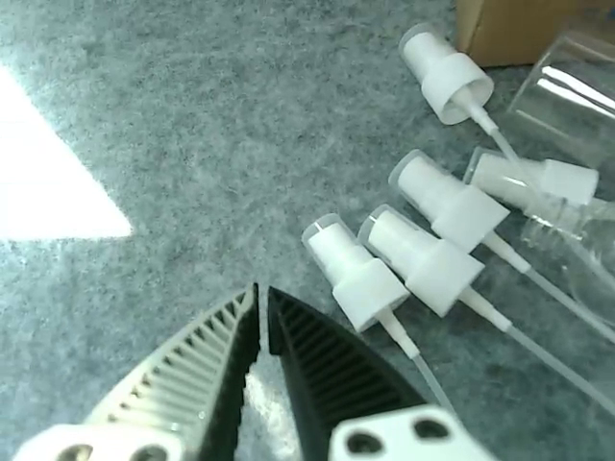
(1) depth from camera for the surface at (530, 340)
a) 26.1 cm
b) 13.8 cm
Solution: b
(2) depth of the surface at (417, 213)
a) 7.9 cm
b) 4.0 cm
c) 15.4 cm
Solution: c
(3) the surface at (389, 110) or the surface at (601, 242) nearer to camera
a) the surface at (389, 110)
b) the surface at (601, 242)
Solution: b
